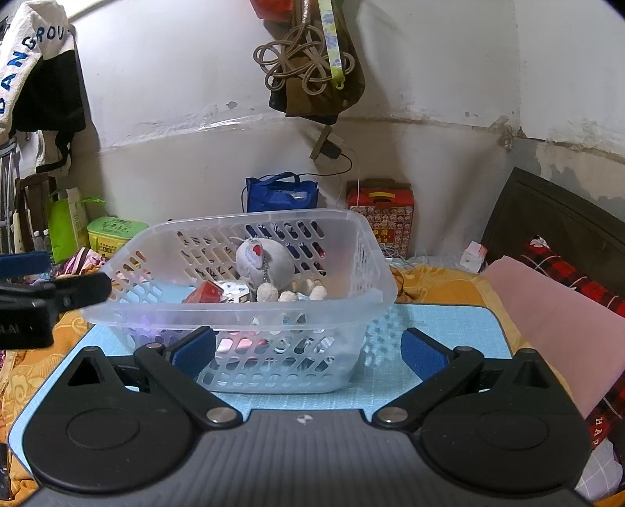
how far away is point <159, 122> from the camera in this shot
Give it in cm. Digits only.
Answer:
92.4
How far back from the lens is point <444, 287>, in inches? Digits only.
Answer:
31.0
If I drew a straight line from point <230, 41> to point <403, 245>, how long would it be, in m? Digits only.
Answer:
1.054
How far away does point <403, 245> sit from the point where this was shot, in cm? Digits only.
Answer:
115.8
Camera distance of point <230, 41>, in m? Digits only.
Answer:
0.797
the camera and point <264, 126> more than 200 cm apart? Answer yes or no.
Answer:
No.
